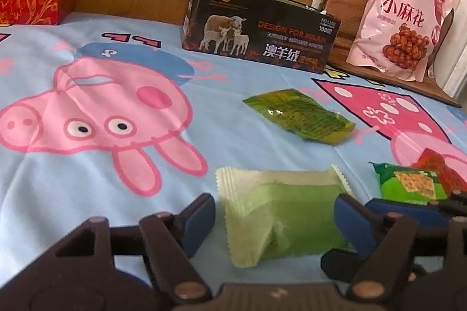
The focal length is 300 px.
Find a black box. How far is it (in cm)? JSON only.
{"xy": [230, 19], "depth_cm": 34.1}
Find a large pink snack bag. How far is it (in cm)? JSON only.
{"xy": [407, 8], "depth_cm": 47.9}
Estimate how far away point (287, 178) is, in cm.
17.1
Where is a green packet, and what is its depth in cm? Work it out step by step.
Location: (292, 110)
Endpoints: (263, 93), (343, 139)
Size in the image = sqrt((343 - 263)^2 + (139 - 93)^2) = 92 px
Physical size: about 9.0 cm
Distance from the camera = focal length * physical size / size in the image = 300 * 9.0 / 92 = 29.3 cm
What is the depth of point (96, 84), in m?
0.22
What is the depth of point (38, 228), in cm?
10.4
